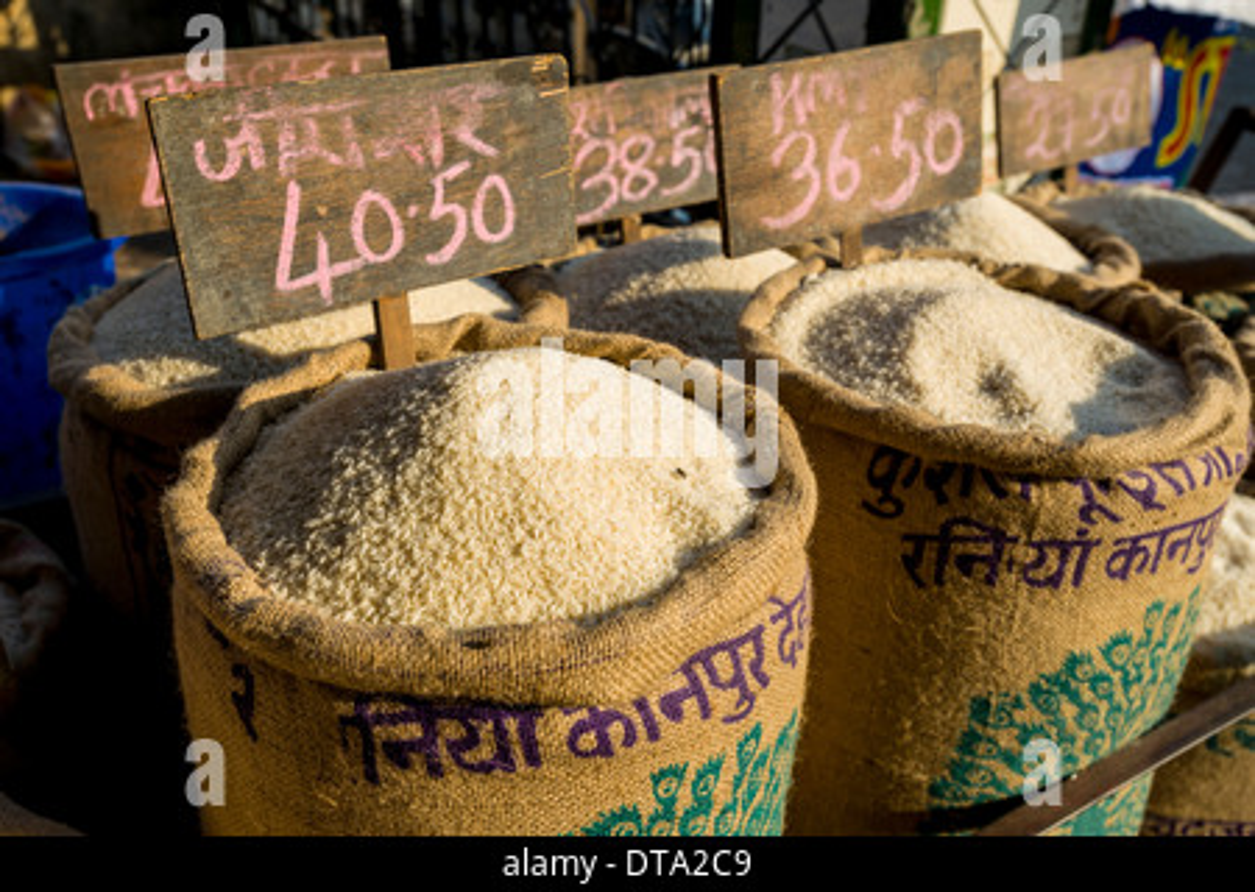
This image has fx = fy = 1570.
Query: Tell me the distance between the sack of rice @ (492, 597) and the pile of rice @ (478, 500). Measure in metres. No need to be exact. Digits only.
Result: 0.08
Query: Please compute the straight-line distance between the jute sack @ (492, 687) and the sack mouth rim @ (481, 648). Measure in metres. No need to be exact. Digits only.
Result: 0.03
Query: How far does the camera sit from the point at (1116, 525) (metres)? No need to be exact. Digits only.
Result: 1.34
